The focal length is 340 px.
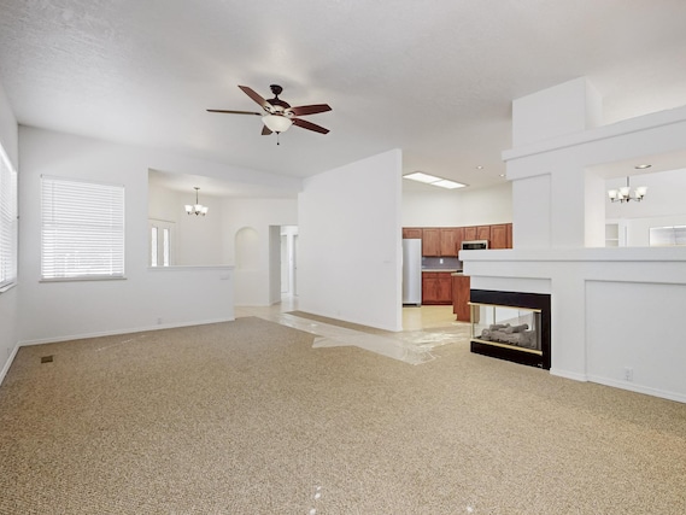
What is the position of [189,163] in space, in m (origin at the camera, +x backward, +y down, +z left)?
(-6.37, -1.75, 2.85)

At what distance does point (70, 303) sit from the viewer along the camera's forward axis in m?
5.15

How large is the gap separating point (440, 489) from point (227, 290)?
19.1ft

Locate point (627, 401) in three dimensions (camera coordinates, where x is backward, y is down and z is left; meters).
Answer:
(-2.91, 1.23, -2.44)

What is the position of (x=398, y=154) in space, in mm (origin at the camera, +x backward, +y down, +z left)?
(-5756, -1733, -943)

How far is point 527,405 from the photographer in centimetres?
282

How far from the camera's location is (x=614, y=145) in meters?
3.28

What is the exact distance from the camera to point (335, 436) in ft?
7.72

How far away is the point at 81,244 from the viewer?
533 cm

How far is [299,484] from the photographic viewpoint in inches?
72.8

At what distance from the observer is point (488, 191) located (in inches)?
356

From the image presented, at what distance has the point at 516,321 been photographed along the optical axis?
4.13m

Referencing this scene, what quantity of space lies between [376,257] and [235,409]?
3.88m

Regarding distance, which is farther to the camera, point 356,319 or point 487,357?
point 356,319

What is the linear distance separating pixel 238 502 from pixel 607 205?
10.3 m

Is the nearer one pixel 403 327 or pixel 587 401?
pixel 587 401

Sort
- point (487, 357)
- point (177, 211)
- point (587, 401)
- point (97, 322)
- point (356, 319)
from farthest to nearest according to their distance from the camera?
point (177, 211)
point (356, 319)
point (97, 322)
point (487, 357)
point (587, 401)

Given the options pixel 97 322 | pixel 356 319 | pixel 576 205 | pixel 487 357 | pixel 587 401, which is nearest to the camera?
pixel 587 401

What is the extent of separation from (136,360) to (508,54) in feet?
17.1

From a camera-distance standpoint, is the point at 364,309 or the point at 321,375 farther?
the point at 364,309

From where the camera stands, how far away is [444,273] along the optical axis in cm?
937

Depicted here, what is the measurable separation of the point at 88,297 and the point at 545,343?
634cm

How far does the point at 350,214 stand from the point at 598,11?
462 centimetres
